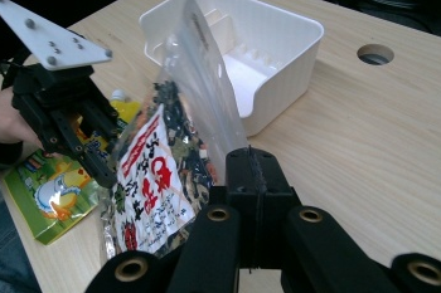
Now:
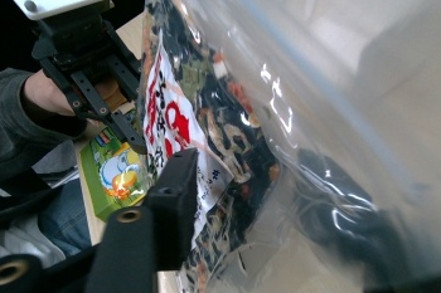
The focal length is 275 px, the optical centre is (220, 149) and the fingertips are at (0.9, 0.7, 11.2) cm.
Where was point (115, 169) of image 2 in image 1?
[52, 192]
